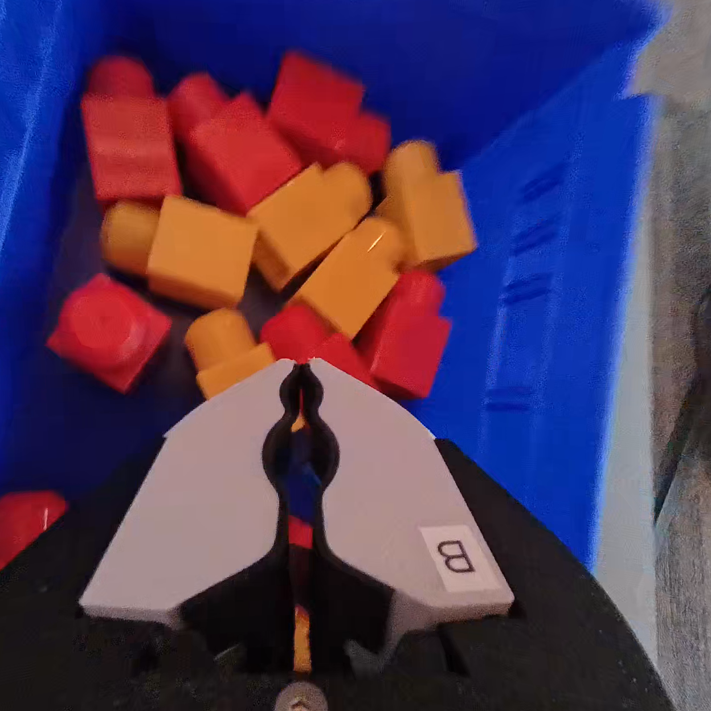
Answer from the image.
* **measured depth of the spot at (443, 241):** 22.5 cm
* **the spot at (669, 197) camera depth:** 141.0 cm
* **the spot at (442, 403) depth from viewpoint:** 22.6 cm
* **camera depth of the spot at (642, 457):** 30.2 cm
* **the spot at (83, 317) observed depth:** 13.7 cm
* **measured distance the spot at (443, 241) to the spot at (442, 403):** 7.6 cm
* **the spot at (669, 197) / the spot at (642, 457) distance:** 138.6 cm
